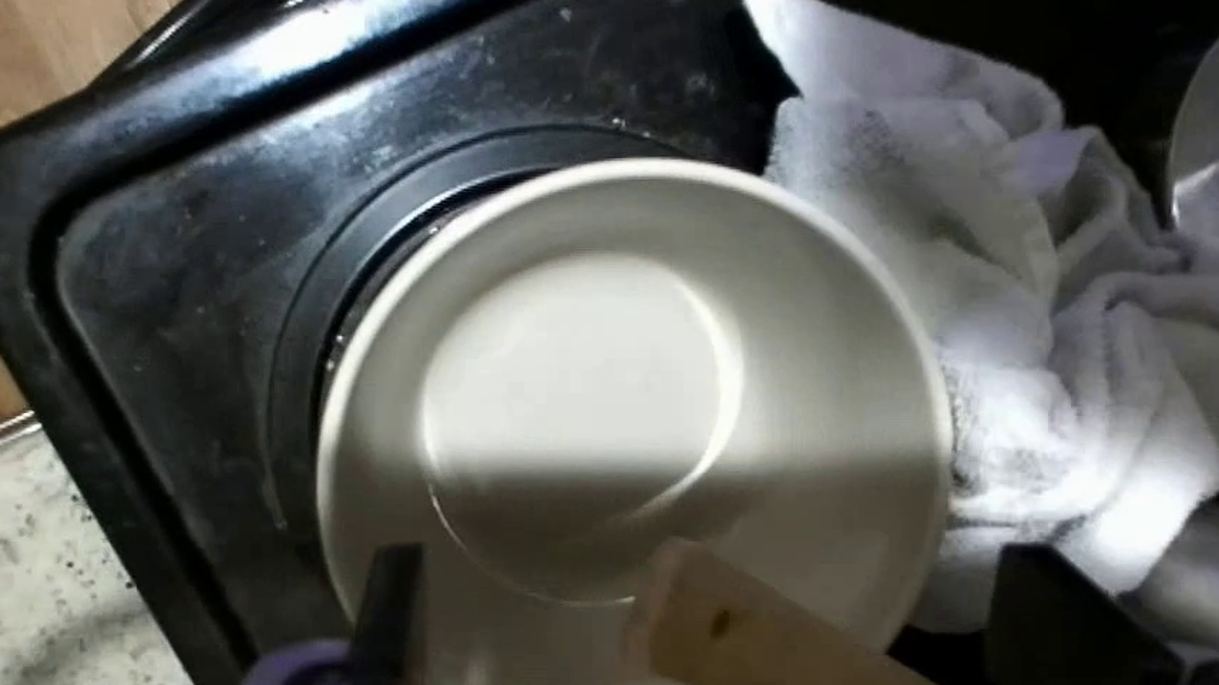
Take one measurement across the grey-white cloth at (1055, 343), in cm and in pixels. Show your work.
Real size ≈ 16.0 cm
Endpoints: (955, 47), (1137, 584)
Apparent size = √((1137 - 955)² + (584 - 47)²) = 567 px
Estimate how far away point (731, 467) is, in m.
0.33
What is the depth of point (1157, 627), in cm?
28.8
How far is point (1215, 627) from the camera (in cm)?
27.4
